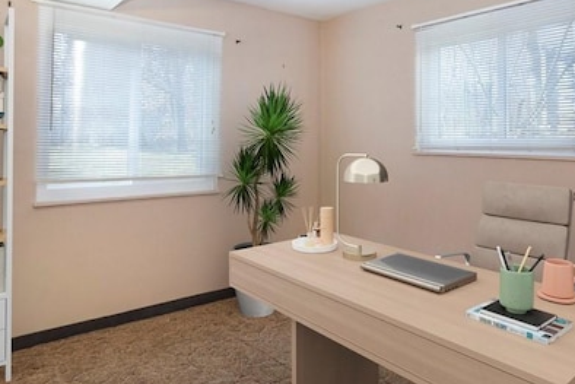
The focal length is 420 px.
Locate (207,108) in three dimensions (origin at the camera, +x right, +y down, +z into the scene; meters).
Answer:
(-0.65, -0.70, 3.54)

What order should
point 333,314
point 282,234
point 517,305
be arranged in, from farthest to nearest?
point 282,234
point 333,314
point 517,305

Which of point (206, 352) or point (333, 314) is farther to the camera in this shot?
point (206, 352)

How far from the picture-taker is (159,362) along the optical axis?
279cm

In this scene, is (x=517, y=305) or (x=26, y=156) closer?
(x=517, y=305)

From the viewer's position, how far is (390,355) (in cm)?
135

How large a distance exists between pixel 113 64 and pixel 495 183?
269 centimetres

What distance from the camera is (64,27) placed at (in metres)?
2.92

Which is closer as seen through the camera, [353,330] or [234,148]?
[353,330]

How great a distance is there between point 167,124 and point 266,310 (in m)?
1.66

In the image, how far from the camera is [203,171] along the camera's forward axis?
141 inches

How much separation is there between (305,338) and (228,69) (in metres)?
2.46

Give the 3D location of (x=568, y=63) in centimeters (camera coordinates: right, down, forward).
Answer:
(170, -77, 240)

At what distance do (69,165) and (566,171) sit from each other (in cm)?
324

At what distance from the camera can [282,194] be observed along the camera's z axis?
11.4ft

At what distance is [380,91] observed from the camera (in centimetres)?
360

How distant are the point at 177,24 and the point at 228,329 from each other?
7.75ft

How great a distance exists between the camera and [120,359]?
2.84 m

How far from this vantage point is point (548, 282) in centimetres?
144

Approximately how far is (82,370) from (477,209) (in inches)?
108

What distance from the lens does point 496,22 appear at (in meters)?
2.71

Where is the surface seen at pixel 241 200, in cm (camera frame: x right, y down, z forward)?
(-37, 6, 356)

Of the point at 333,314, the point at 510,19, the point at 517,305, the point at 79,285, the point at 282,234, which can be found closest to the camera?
the point at 517,305
